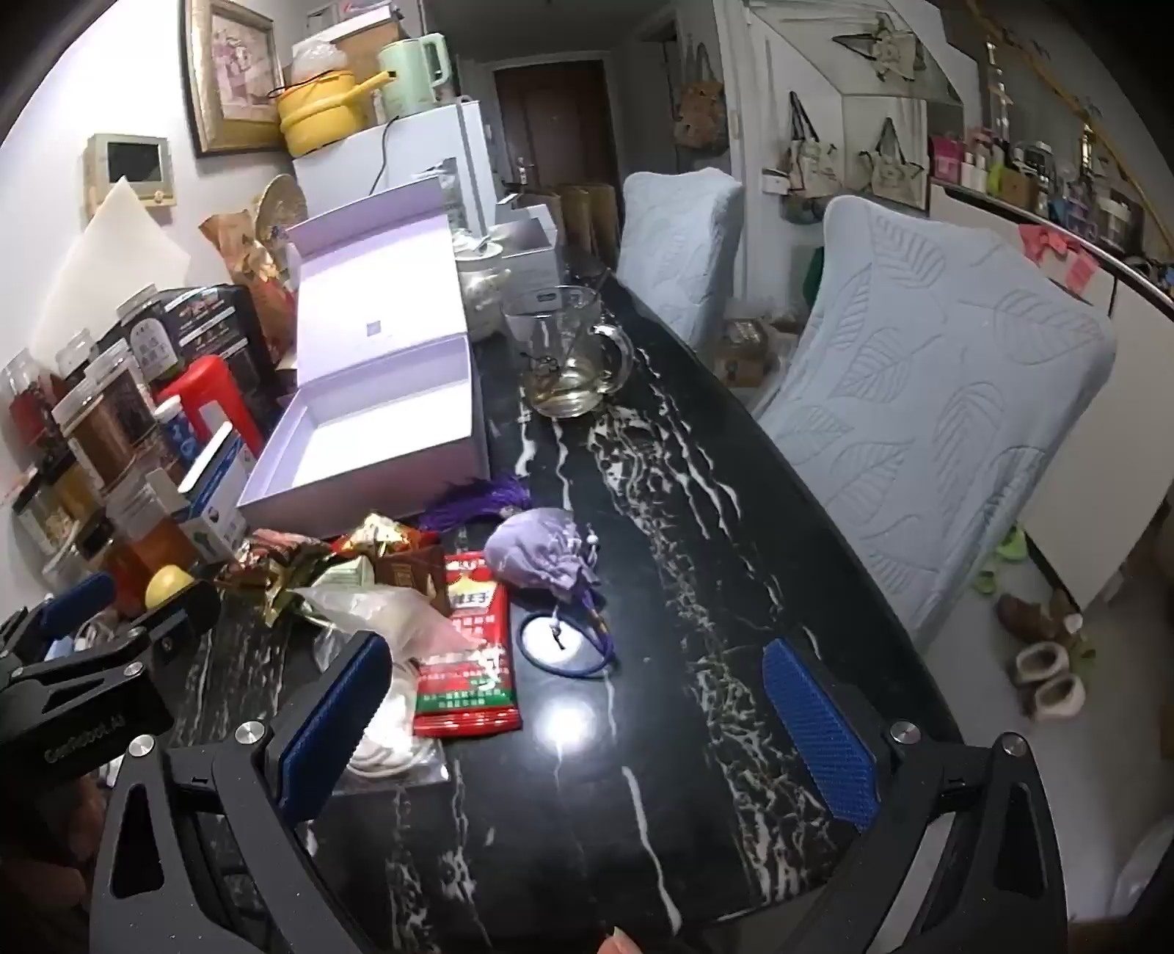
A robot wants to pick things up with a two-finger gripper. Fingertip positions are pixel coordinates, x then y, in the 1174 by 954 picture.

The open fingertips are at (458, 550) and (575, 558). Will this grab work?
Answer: No

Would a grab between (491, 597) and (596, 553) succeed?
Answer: Yes

